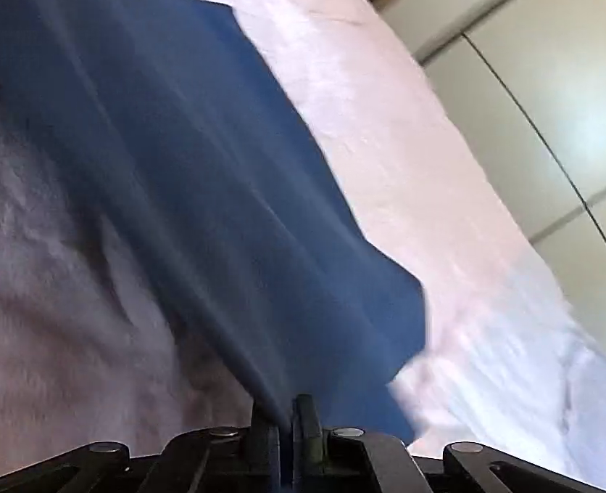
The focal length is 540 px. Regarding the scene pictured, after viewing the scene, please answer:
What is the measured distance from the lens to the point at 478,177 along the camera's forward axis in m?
1.10

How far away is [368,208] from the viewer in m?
0.56

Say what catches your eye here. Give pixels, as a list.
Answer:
- navy garment [140,102]

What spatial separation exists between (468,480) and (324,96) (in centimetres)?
61.7

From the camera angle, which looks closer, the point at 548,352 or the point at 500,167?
the point at 548,352

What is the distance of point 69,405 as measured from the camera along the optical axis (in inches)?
6.95

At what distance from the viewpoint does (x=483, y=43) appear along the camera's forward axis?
6.072 feet

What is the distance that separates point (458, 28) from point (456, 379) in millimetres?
1727

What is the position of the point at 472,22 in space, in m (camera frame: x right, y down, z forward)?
(0.635, -0.845, 1.849)

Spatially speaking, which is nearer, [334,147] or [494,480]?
[494,480]

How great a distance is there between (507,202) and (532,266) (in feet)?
3.06

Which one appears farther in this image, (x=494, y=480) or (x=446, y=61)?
(x=446, y=61)

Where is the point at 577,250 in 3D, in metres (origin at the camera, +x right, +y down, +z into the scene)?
(1.021, 0.005, 1.835)

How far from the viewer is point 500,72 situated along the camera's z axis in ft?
6.05

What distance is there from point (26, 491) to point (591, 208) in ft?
6.73

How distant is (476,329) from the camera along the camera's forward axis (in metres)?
0.61

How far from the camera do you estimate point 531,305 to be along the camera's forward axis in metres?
0.90

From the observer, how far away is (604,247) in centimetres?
178.5
